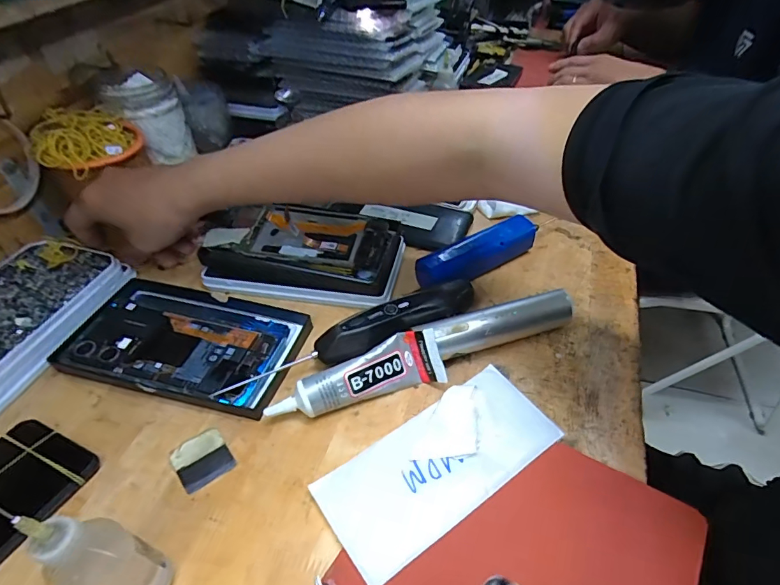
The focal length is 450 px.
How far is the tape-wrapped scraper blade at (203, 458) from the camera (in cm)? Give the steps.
Opposite edges: (176, 474), (227, 444)
Actual size ≈ 4.2 cm
Size in the image = √((227 − 176)² + (474 − 444)²) = 59 px
Distance = focal length × actual size / size in the image = 450 × 4.2 / 59 = 32.0 cm
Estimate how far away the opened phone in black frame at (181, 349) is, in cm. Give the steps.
Opposite edges: (75, 331), (282, 381)
Actual size ≈ 18.0 cm
Size in the image = √((282 − 75)² + (381 − 331)²) = 213 px
Distance = focal length × actual size / size in the image = 450 × 18.0 / 213 = 38.0 cm
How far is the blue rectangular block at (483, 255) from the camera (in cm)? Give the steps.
Opposite edges: (417, 282), (536, 228)
Actual size ≈ 13.1 cm
Size in the image = √((536 − 417)² + (282 − 228)²) = 131 px
Distance = focal length × actual size / size in the image = 450 × 13.1 / 131 = 45.0 cm
